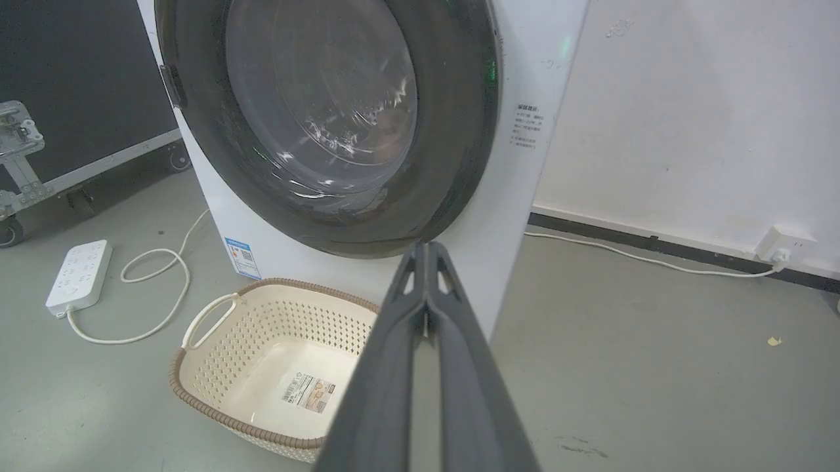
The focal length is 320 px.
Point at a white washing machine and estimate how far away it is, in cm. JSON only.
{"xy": [369, 107], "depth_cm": 44.7}
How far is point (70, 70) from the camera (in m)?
0.803
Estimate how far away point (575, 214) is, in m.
0.951
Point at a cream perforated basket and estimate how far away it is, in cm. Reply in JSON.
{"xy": [260, 374], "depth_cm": 59.7}
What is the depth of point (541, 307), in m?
0.763
